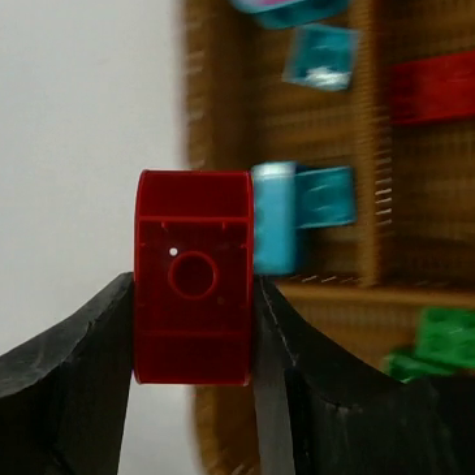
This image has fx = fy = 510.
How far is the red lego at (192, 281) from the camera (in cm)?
14.1
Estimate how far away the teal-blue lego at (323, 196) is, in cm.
28.7
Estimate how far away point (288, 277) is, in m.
0.28
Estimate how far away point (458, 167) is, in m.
0.27
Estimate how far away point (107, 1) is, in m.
0.40
